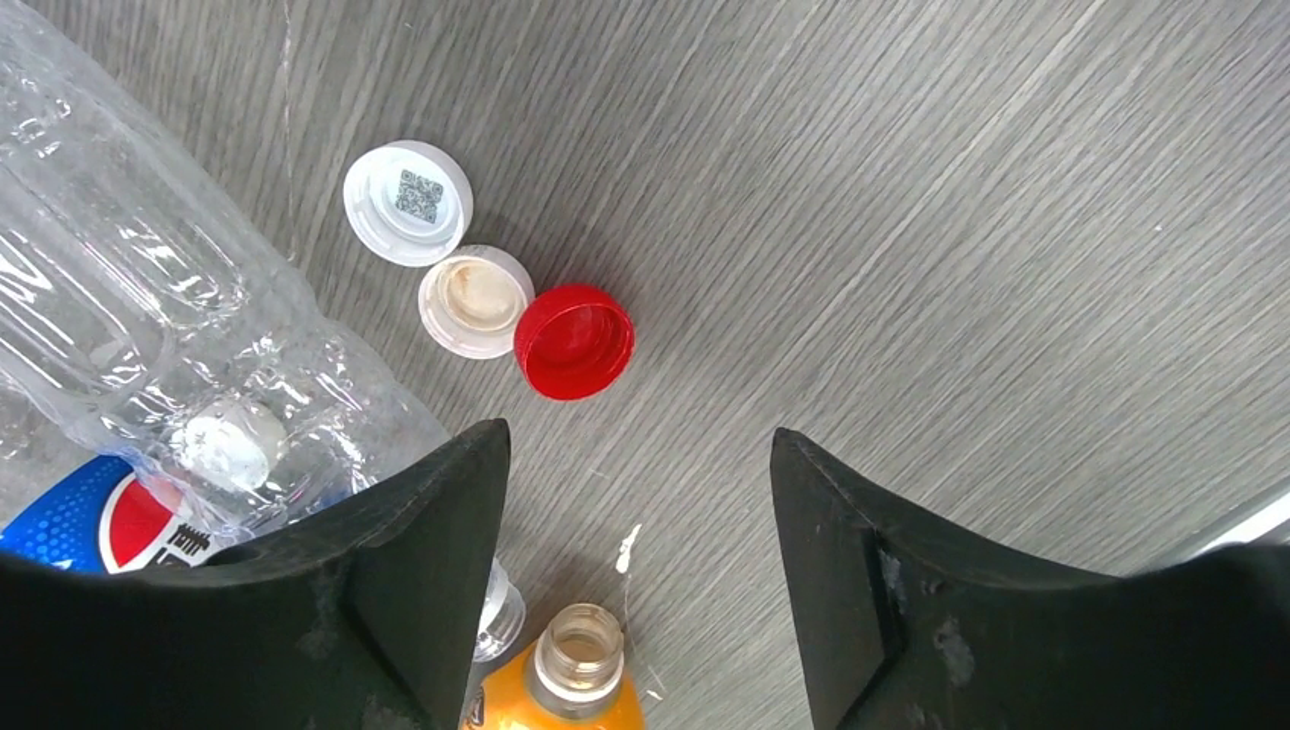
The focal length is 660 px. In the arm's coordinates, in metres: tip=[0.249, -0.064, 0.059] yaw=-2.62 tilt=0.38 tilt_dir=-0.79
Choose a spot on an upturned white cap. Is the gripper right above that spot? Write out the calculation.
Upturned white cap: pixel (475, 301)
Where the gripper would land: (655, 341)
Error right in the image ~ -0.049 m
Error up in the image ~ 0.015 m
Image right, in the arm's axes = (cos(yaw), sin(yaw)) = (cos(-2.62), sin(-2.62)) = (-0.867, -0.498)
Image up, in the arm's axes = (-sin(yaw), cos(yaw)) = (0.498, -0.867)
Move = error right * image right + error up * image up = -0.049 * (-0.867, -0.498) + 0.015 * (0.498, -0.867) = (0.050, 0.011) m
New position = tip + move = (0.249, -0.064) + (0.050, 0.011) = (0.299, -0.053) m
Distance to move = sqrt(0.050**2 + 0.011**2) = 0.051 m
Lined up (within 0.02 m)? 0.051 >= 0.02, so no
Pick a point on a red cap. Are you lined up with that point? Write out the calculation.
Red cap: pixel (574, 341)
Where the gripper would land: (655, 341)
Error right in the image ~ -0.022 m
Error up in the image ~ 0.004 m
Image right, in the arm's axes = (cos(yaw), sin(yaw)) = (cos(-2.62), sin(-2.62)) = (-0.867, -0.498)
Image up, in the arm's axes = (-sin(yaw), cos(yaw)) = (0.498, -0.867)
Move = error right * image right + error up * image up = -0.022 * (-0.867, -0.498) + 0.004 * (0.498, -0.867) = (0.021, 0.007) m
New position = tip + move = (0.249, -0.064) + (0.021, 0.007) = (0.270, -0.057) m
Distance to move = sqrt(0.021**2 + 0.007**2) = 0.022 m
Lined up (within 0.02 m)? 0.022 >= 0.02, so no
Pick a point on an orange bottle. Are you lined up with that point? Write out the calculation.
Orange bottle: pixel (578, 647)
Where the gripper would land: (655, 341)
Error right in the image ~ -0.022 m
Error up in the image ~ -0.103 m
Image right, in the arm's axes = (cos(yaw), sin(yaw)) = (cos(-2.62), sin(-2.62)) = (-0.867, -0.498)
Image up, in the arm's axes = (-sin(yaw), cos(yaw)) = (0.498, -0.867)
Move = error right * image right + error up * image up = -0.022 * (-0.867, -0.498) + (-0.103) * (0.498, -0.867) = (-0.032, 0.100) m
New position = tip + move = (0.249, -0.064) + (-0.032, 0.100) = (0.217, 0.036) m
Distance to move = sqrt((-0.032)**2 + 0.100**2) = 0.105 m
Lined up (within 0.02 m)? 0.105 >= 0.02, so no
